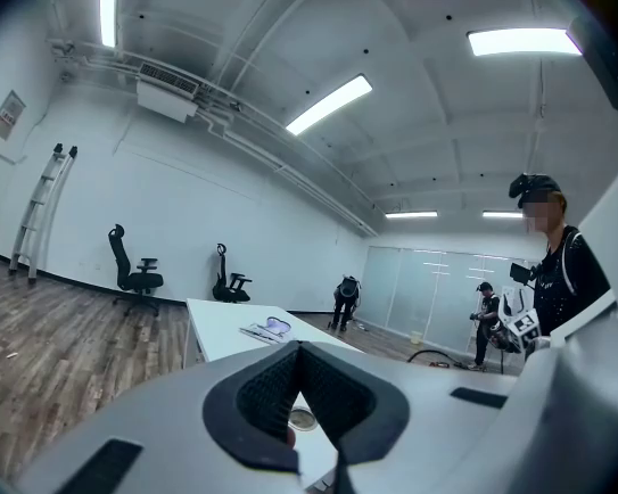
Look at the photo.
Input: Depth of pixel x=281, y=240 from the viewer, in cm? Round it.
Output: 347 cm
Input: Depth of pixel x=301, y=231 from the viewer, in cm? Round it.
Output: 381 cm
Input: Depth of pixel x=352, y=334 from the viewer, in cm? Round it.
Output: 324 cm
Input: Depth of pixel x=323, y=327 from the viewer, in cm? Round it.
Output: 332 cm
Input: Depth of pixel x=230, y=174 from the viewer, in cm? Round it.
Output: 273 cm
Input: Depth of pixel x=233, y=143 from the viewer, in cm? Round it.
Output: 236 cm
